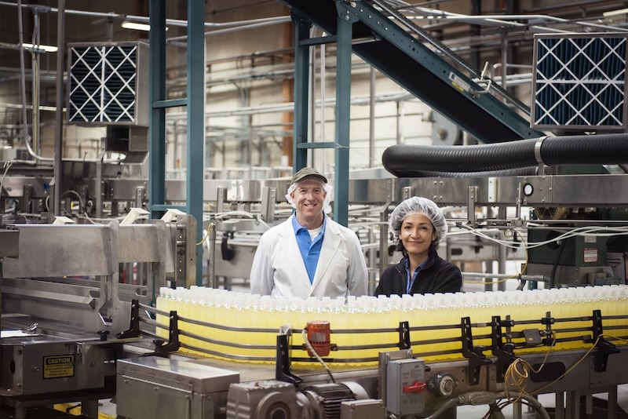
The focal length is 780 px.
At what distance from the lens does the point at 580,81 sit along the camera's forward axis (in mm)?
3949

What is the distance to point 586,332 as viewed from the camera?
2428 mm

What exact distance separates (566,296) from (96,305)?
4.79 feet

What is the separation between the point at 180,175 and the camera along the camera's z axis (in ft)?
32.4

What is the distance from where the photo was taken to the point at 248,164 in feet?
43.2

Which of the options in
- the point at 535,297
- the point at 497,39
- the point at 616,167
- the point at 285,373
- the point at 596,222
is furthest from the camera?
the point at 497,39

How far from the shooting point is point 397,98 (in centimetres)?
836

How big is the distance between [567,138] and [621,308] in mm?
1260

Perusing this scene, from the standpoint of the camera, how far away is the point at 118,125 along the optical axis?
16.8 ft

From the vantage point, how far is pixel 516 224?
3791mm

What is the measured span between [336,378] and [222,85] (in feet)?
40.6

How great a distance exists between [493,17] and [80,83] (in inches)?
117

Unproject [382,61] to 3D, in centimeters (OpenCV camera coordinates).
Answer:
(44, -94, 495)

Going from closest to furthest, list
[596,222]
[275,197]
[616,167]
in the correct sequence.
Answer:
[596,222]
[275,197]
[616,167]

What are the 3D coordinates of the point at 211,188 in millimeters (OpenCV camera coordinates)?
(-715, -145, 5449)

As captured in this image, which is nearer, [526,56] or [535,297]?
[535,297]

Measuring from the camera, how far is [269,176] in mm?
9469

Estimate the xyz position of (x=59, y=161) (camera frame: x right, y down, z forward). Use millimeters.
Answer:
(-1114, -211, 3412)

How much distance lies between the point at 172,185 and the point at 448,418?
3461mm

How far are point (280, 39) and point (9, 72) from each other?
4132 millimetres

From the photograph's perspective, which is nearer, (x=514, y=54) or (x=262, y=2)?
(x=514, y=54)

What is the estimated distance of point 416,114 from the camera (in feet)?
35.5
